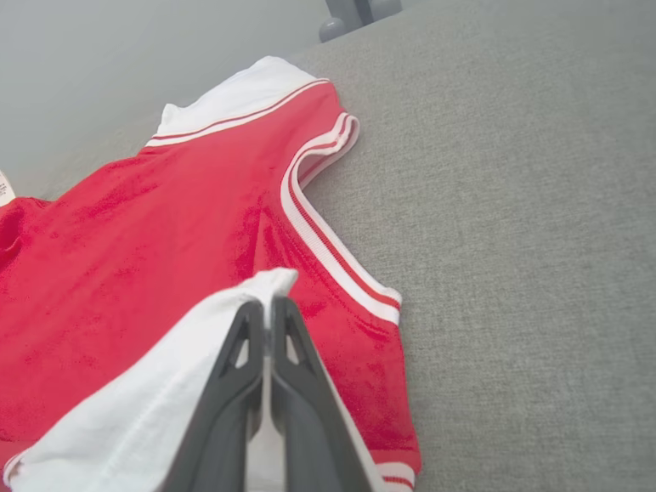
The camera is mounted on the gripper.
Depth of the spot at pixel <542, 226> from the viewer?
Roughly 20 cm
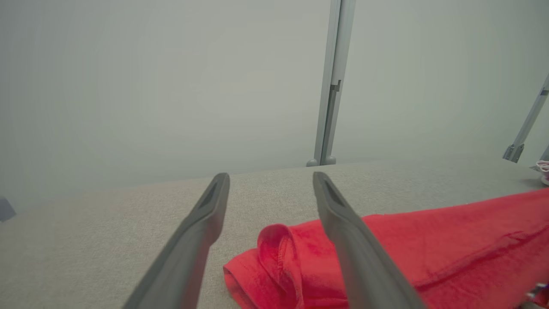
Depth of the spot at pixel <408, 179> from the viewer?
Roughly 38 cm
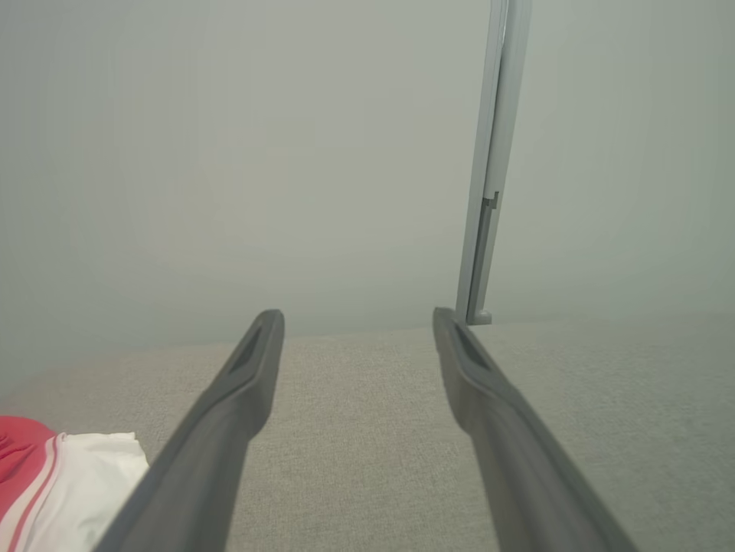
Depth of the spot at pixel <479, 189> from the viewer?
Roughly 74 cm
